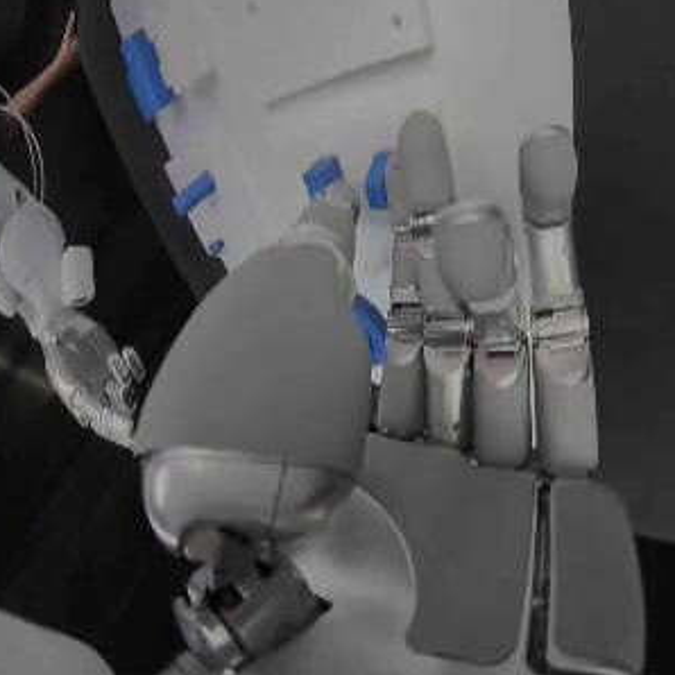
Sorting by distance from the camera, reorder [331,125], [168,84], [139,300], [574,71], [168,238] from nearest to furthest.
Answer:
1. [574,71]
2. [331,125]
3. [168,84]
4. [168,238]
5. [139,300]

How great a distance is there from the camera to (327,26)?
0.101m

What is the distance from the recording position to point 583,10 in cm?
5.1

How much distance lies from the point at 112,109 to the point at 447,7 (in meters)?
0.578

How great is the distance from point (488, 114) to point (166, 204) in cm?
49.1

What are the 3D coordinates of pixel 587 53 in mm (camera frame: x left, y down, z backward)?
(-81, -71, -58)

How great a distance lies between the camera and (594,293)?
11.2cm

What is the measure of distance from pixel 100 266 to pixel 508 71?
116.6cm

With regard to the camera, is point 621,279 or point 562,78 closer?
point 562,78

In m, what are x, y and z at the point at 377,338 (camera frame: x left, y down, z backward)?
(-0.028, 0.001, -0.220)

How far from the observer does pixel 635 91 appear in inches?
2.15

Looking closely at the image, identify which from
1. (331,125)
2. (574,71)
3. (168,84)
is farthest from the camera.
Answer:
(168,84)

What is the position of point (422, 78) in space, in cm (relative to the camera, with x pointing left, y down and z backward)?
(-3.3, -8.3, -10.1)

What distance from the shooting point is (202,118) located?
21.3 cm

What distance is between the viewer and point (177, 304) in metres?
1.185

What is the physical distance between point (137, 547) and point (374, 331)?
96.4cm

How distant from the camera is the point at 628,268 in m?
0.093

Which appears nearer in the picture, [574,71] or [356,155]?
[574,71]

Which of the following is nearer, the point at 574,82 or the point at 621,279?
the point at 574,82

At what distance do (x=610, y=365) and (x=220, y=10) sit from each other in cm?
27.7

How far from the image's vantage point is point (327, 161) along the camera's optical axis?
0.141 meters

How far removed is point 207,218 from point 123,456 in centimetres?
99.3

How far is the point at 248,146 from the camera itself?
19.4 centimetres
